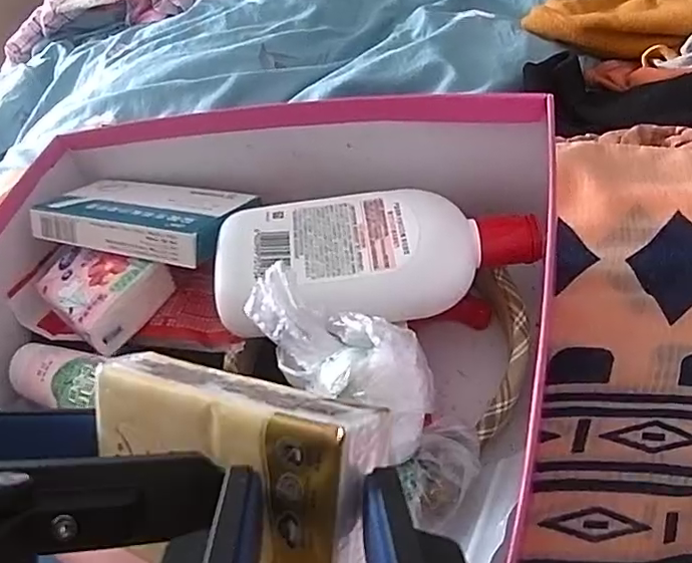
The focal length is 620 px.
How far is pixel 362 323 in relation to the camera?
8.67 inches

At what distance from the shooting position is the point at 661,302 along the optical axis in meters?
0.294

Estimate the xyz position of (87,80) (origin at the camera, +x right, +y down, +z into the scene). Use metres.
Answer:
(-0.414, -0.335, 0.909)

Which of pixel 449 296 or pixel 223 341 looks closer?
pixel 449 296

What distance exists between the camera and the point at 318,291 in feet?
0.837

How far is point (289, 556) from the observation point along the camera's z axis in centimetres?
12.1

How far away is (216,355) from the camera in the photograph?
0.293 m

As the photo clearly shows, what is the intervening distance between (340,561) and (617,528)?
163 millimetres

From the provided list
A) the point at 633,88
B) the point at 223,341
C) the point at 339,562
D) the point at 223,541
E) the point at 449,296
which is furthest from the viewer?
the point at 633,88

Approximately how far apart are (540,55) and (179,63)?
448 millimetres

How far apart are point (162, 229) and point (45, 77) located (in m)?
1.004

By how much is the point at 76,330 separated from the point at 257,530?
23.2cm

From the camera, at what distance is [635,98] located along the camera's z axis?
0.544m

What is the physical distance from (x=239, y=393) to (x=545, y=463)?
0.571ft

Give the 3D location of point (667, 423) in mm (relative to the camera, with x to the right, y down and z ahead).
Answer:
(148, 61, 249)

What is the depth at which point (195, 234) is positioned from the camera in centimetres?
28.3

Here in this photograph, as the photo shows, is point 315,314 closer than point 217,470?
No

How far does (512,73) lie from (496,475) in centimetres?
52.5

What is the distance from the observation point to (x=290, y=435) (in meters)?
0.119

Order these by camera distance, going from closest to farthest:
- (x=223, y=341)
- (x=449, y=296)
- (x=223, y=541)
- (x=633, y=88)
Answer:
(x=223, y=541), (x=449, y=296), (x=223, y=341), (x=633, y=88)

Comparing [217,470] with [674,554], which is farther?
[674,554]

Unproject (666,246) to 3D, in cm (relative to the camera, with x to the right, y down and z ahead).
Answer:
(18.2, -2.3, 31.8)

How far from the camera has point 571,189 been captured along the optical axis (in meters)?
0.363
